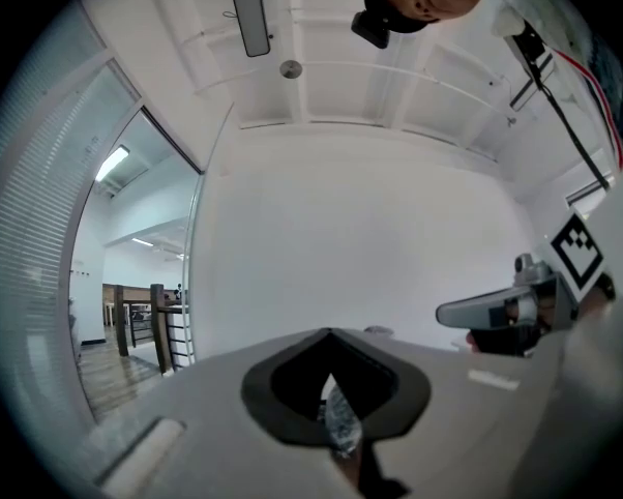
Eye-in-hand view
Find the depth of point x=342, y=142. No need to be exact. Somewhere near 1.69m.
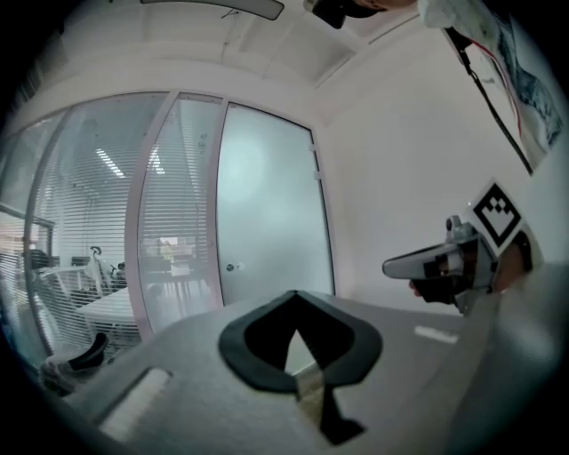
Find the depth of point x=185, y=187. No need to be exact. Somewhere near 0.58m.
